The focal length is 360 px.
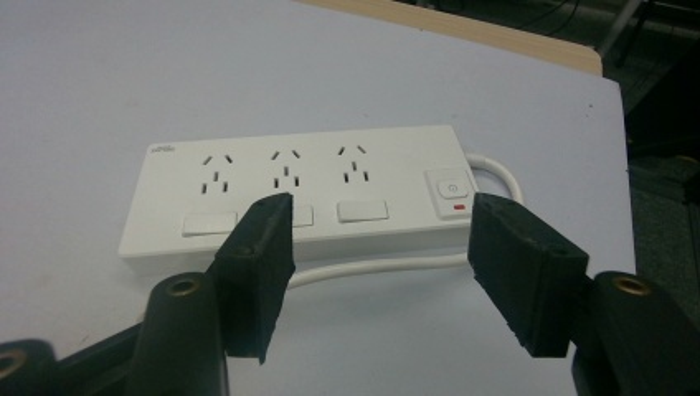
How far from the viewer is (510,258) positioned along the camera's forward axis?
0.08m

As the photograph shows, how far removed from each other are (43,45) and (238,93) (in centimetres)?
21.4

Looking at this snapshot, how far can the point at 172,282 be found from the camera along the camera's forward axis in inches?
2.67

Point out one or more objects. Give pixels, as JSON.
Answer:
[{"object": "white power strip", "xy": [299, 193]}]

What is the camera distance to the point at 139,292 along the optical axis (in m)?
0.21

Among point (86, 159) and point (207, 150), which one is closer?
point (207, 150)

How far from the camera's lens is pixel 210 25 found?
380 millimetres

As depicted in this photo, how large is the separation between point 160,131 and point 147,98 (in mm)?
47

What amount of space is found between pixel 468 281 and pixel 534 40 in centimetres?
34.8

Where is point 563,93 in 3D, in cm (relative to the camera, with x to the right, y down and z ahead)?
(19.8, -9.6, 32.9)

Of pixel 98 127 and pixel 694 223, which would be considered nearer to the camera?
pixel 98 127

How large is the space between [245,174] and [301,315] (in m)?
0.10

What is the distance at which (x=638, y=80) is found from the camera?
141.7cm

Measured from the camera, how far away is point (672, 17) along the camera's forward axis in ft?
5.12

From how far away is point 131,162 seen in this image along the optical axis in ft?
0.86

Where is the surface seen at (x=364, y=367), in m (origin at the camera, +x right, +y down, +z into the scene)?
(0.008, 0.089, 0.187)

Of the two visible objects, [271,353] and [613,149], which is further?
[613,149]

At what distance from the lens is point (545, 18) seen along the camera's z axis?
1.63 m
